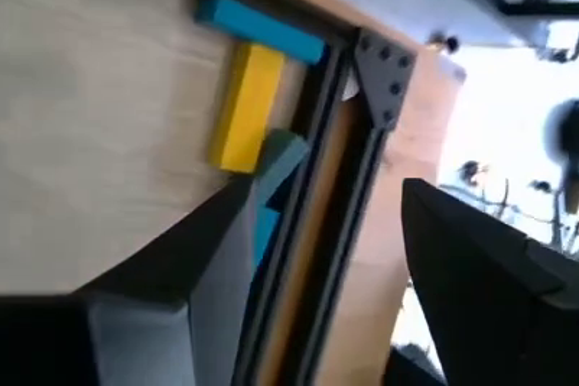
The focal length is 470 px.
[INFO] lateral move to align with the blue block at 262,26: left by 0.023 metres
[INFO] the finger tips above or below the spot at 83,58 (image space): below
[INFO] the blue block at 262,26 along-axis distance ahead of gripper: 0.181 metres
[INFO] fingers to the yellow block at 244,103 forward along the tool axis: 0.176 metres
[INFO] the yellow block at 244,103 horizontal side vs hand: left
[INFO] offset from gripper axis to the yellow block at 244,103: left by 0.034 metres, down by 0.032 metres
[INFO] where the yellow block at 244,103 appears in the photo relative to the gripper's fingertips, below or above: above
